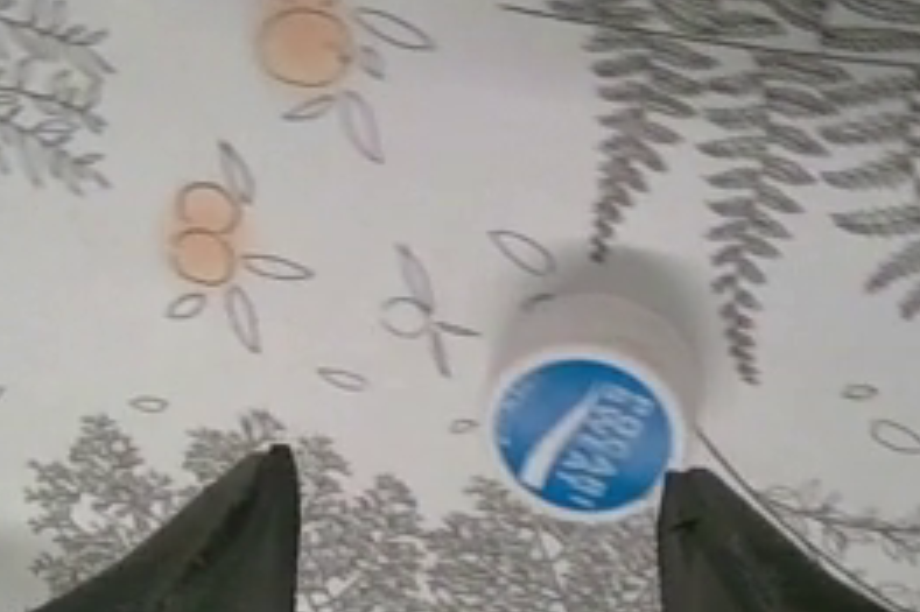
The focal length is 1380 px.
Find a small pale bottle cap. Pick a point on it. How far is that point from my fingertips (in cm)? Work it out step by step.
Where the fingertips would meet: at (476, 490), depth ≈ 14.9 cm
Small pale bottle cap: at (592, 396), depth ≈ 18.5 cm
Forward = object depth - fingertip depth = 18.5 - 14.9 = 3.6 cm
Right of the fingertips ≈ 1.5 cm
Down from the fingertips ≈ -0.8 cm
Distance = √(forward² + right² + down²) = √(3.6² + 1.5² + (-0.8)²) = 4.0 cm
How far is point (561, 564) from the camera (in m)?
0.216
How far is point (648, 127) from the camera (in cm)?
18.3
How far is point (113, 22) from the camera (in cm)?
19.0
